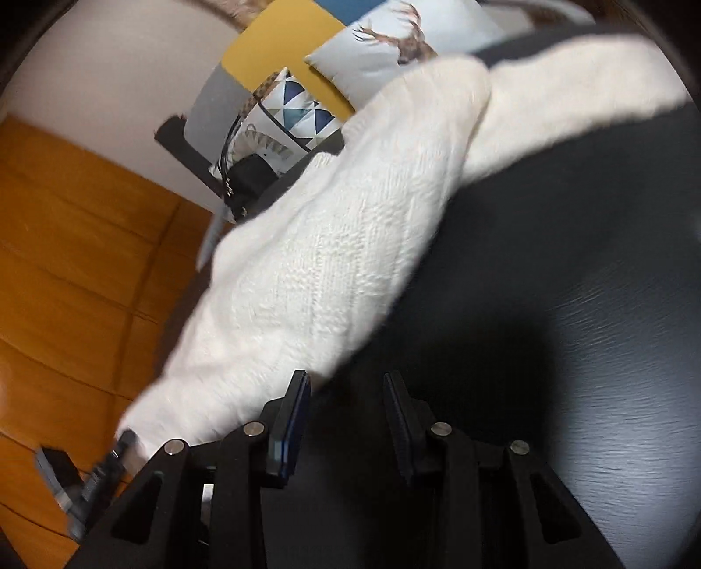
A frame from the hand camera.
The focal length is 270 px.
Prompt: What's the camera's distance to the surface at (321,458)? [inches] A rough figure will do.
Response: 7

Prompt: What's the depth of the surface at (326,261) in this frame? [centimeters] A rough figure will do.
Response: 15

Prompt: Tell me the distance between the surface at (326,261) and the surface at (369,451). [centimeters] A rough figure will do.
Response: 11

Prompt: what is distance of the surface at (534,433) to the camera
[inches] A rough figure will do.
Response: 3

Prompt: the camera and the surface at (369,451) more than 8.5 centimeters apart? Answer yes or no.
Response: yes

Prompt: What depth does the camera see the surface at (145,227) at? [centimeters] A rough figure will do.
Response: 107

